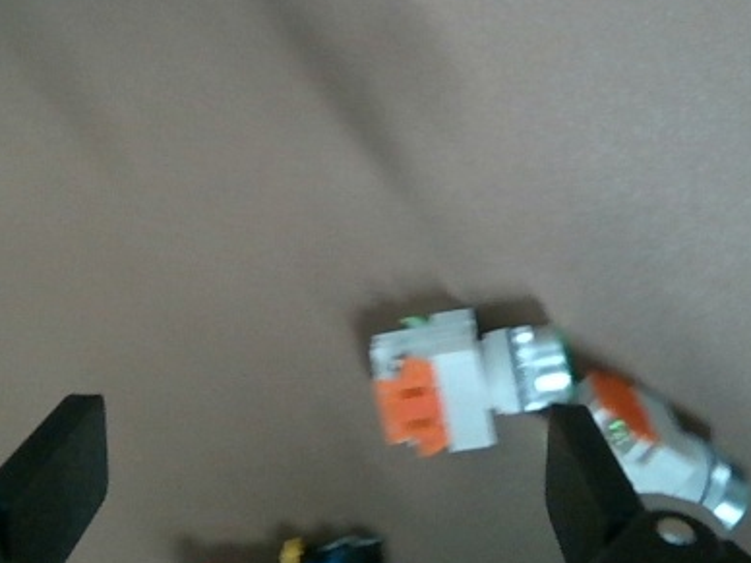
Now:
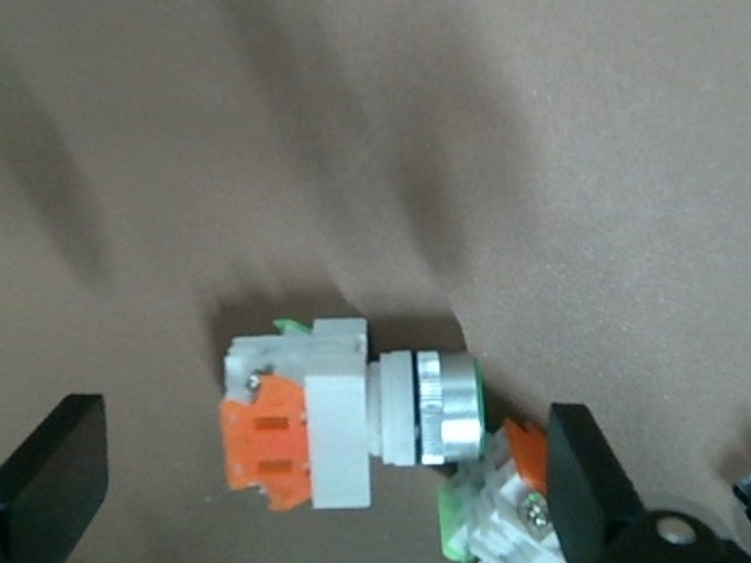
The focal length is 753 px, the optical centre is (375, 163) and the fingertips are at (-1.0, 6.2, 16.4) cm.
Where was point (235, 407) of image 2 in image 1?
[383, 384]
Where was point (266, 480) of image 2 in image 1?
[414, 435]
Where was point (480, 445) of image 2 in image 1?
[570, 391]
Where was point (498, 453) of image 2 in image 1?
[586, 395]
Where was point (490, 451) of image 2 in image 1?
[579, 394]
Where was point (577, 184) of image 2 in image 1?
[614, 186]
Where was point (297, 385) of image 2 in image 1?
[427, 363]
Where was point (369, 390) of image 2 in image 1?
[481, 360]
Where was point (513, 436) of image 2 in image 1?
[598, 381]
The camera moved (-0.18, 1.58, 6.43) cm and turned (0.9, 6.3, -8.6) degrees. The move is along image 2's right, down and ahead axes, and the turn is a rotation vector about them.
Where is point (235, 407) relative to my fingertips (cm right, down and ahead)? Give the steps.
Match in image 1: (383, 384)
Lens distortion: small
Without the rotation = (383, 384) rotated by (-0.9, -6.3, 8.6) degrees = (266, 391)
Disparity in x = 266 − 235 = 31 px
Pixels from centre = 266 − 375 = -109 px
Depth = (focal length × move right − pixels from centre × move ahead) ÷ disparity = (753 × (-0.18) − (-109) × 6.43) ÷ 31 = (-135.54 − (-700.87)) ÷ 31 = 565.33 ÷ 31 = 18.2 cm
Right of the camera = (x − centre x) × depth ÷ focal length = (235 − 375) × 18.2 ÷ 753 = -3.4 cm
Down from the camera = (y − centre y) × depth ÷ focal length = (407 − 163) × 18.2 ÷ 753 = 5.9 cm
From the fingertips = (right, down, depth) − fingertips = (-3.4, 5.9, 18.2) − (-1.0, 6.2, 16.4) = (-2.4, -0.3, 1.8) cm
Between the fingers? no
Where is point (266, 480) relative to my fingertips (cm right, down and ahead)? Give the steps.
Match in image 1: (414, 435)
Lens distortion: small
Without the rotation = (414, 435) rotated by (-0.9, -6.3, 8.6) degrees = (289, 446)
Disparity in y = 446 − 480 = -34 px
Pixels from centre = 446 − 163 = 283 px
Depth = (focal length × move down − pixels from centre × move ahead) ÷ disparity = (753 × 1.58 − 283 × 6.43) ÷ (-34) = (1189.74 − 1819.69) ÷ (-34) = -629.95 ÷ (-34) = 18.5 cm
Right of the camera = (x − centre x) × depth ÷ focal length = (266 − 375) × 18.5 ÷ 753 = -2.7 cm
Down from the camera = (y − centre y) × depth ÷ focal length = (480 − 163) × 18.5 ÷ 753 = 7.8 cm
From the fingertips = (right, down, depth) − fingertips = (-2.7, 7.8, 18.5) − (-1.0, 6.2, 16.4) = (-1.7, 1.6, 2.1) cm
Between the fingers? no
